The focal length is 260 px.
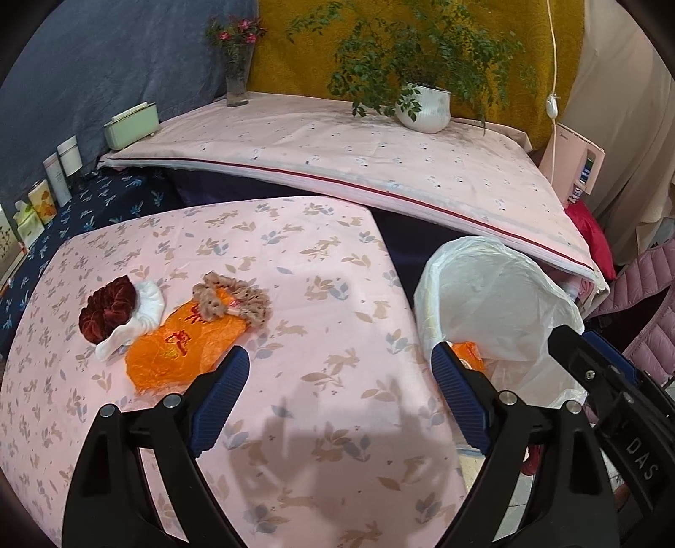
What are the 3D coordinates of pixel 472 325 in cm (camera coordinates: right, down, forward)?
(23.5, 9.1, 40.5)

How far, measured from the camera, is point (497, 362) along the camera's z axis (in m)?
0.38

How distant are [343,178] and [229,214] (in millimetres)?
182

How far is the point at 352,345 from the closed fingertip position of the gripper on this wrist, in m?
0.10

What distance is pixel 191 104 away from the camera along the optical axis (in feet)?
2.71

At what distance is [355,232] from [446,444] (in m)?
0.27

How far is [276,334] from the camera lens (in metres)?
0.23

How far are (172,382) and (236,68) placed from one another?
1.13 meters

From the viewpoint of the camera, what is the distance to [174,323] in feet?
0.70

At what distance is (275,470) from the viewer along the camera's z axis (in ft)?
0.49

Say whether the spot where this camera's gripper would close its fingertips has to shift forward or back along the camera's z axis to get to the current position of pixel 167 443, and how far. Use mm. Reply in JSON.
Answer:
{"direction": "back", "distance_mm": 82}

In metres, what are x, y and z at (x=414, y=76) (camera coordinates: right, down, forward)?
(0.220, -0.570, 0.566)

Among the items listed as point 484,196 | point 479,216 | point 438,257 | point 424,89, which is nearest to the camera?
point 438,257

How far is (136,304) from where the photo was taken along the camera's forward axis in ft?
0.72

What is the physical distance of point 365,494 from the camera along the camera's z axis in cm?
13.9

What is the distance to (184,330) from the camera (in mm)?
206

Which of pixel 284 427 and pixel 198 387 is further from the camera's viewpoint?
pixel 284 427

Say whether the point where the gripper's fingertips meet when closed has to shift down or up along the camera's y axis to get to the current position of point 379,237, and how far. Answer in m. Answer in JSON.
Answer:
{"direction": "up", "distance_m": 0.083}

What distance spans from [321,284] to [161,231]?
0.27 metres

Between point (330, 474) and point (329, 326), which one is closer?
point (330, 474)

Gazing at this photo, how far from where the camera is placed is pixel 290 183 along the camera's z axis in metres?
0.41

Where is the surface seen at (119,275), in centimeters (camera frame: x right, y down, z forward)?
(-30.1, 0.2, 26.2)

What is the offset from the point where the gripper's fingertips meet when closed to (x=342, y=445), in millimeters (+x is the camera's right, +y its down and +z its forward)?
(3, 97, 37)

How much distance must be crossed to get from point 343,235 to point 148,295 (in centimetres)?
24.9

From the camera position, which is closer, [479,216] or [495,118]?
[479,216]

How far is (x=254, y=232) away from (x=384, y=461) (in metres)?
0.30

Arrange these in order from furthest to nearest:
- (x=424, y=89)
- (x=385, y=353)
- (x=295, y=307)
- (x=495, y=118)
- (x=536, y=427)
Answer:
(x=495, y=118)
(x=424, y=89)
(x=295, y=307)
(x=385, y=353)
(x=536, y=427)
